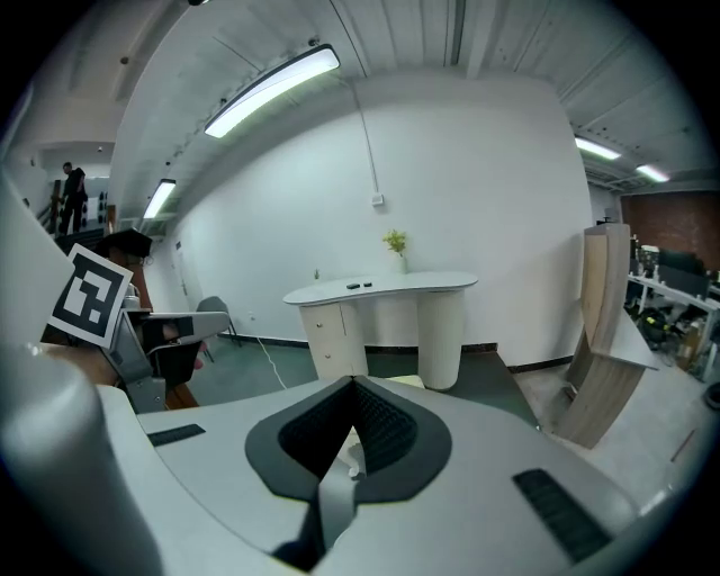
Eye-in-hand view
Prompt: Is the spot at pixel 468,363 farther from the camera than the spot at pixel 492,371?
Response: Yes.

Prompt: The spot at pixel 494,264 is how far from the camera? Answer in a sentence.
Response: The distance between the lens and the spot at pixel 494,264 is 1.070 metres.

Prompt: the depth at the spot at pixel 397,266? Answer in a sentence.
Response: Seen from the camera, the spot at pixel 397,266 lies at a depth of 1.267 metres.

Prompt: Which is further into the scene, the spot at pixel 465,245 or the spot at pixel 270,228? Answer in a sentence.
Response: Of the spot at pixel 465,245 and the spot at pixel 270,228, the more remote from the camera is the spot at pixel 270,228.

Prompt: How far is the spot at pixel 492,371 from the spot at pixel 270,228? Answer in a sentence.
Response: The spot at pixel 492,371 and the spot at pixel 270,228 are 2.319 metres apart.

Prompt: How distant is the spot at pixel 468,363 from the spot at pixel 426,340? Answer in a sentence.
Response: Between the spot at pixel 426,340 and the spot at pixel 468,363, the distance is 0.597 metres.

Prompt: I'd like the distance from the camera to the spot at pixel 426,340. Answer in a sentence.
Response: The distance from the camera to the spot at pixel 426,340 comes out to 0.968 metres.

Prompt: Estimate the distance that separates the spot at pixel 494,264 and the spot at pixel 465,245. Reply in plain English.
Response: Straight-line distance, the spot at pixel 494,264 to the spot at pixel 465,245: 0.276 metres.

